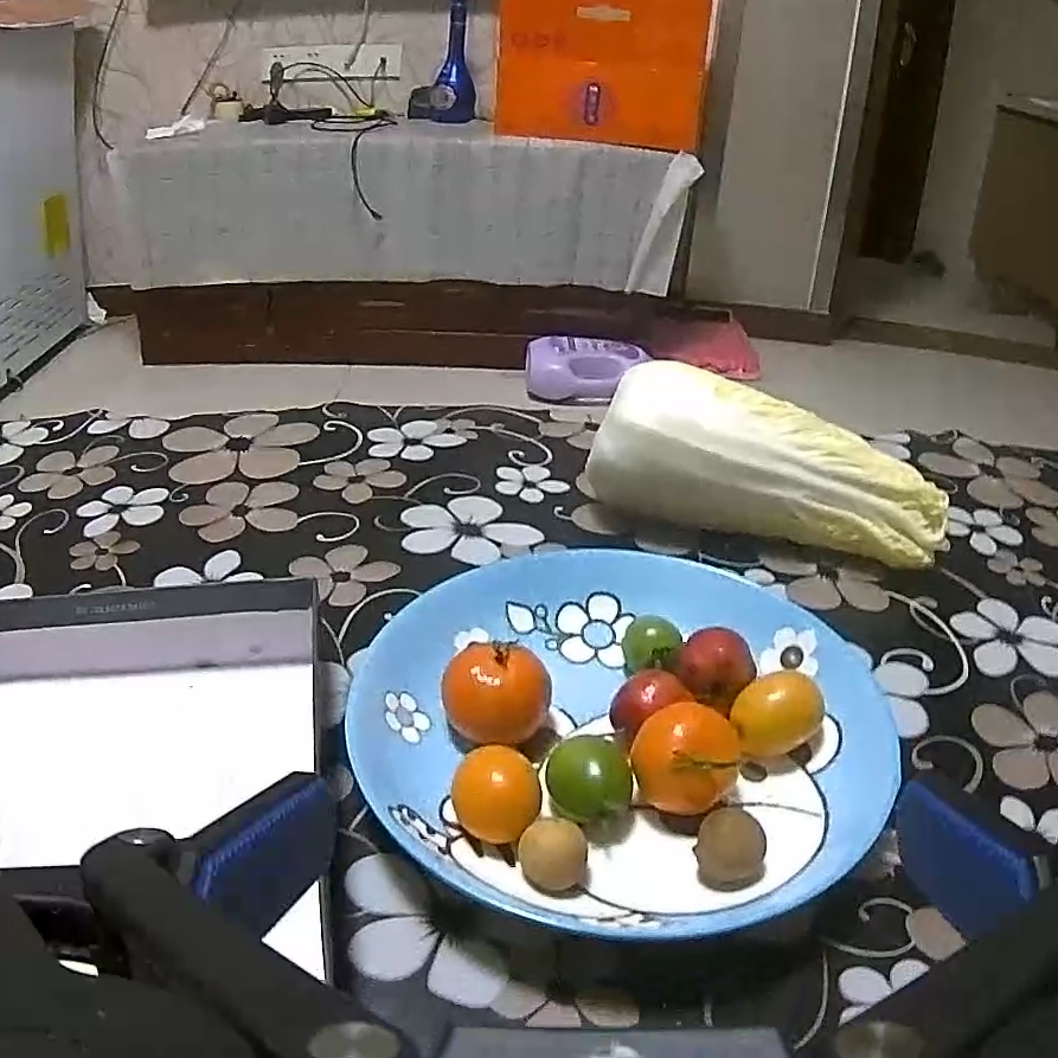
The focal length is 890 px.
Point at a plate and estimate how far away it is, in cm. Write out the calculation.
Location: (820, 803)
Endpoints: (347, 745), (898, 745)
Span in pixels = 898 − 347 = 551 px
Real span ≈ 19.9 cm
Distance = focal length × real span ÷ span in pixels = 890 × 19.9 ÷ 551 = 32.1 cm
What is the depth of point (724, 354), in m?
1.97
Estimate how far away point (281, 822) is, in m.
0.12
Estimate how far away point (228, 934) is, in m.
0.07
